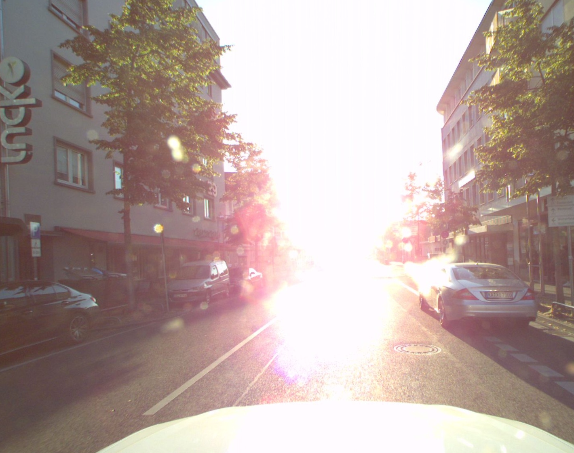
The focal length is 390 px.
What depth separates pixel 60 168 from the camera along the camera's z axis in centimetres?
1581

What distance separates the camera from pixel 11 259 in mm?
12947

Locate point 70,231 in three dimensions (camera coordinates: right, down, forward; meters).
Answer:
(-7.62, 0.26, 14.95)

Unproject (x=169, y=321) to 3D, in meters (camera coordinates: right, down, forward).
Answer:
(-3.24, 2.67, 11.32)

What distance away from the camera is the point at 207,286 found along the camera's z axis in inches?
618

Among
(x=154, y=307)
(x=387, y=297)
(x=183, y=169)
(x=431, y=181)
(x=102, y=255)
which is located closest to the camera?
(x=183, y=169)

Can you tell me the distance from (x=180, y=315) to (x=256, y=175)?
16.8 meters

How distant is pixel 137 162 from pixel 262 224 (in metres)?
17.5

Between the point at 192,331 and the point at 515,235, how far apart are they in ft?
66.0

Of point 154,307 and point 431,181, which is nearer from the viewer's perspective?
point 154,307

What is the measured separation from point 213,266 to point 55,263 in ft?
18.2

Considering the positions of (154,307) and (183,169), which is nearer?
(183,169)

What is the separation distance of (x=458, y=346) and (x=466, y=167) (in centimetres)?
2863

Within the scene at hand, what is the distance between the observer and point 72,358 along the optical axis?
7.10 m

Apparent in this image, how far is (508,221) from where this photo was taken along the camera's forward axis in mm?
22500

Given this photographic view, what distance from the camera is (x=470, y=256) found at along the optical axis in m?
32.5

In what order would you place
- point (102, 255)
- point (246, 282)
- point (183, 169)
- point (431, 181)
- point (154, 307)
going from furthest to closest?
point (431, 181)
point (246, 282)
point (102, 255)
point (154, 307)
point (183, 169)

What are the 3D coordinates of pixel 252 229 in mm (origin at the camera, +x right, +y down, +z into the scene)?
(-2352, 277, 28910)

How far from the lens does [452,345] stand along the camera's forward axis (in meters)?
6.37

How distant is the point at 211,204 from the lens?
3015 cm

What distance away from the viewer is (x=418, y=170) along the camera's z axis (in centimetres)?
3130

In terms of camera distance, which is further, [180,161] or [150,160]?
[180,161]

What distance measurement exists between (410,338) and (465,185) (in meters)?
28.3
